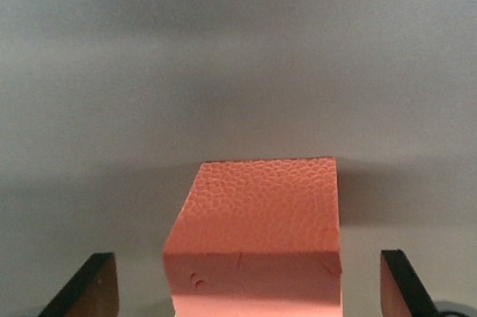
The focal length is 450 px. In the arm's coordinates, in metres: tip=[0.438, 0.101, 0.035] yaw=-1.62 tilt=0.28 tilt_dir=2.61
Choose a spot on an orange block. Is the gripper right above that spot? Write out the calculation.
Orange block: at (257, 262)
Going straight down, the gripper lands at: (249, 258)
Error right in the picture: about 0.006 m
Error up in the picture: about 0.012 m
Picture right, in the arm's axes = (cos(yaw), sin(yaw)) = (cos(-1.62), sin(-1.62)) = (-0.049, -0.999)
Picture up, in the arm's axes = (-sin(yaw), cos(yaw)) = (0.999, -0.049)
Move = error right * picture right + error up * picture up = 0.006 * (-0.049, -0.999) + 0.012 * (0.999, -0.049) = (0.012, -0.007) m
Goal = tip + move = (0.438, 0.101) + (0.012, -0.007) = (0.450, 0.094) m
Distance to move = sqrt(0.012^2 + (-0.007)^2) = 0.014 m
Lined up (within 0.02 m)? 0.014 < 0.02, so yes
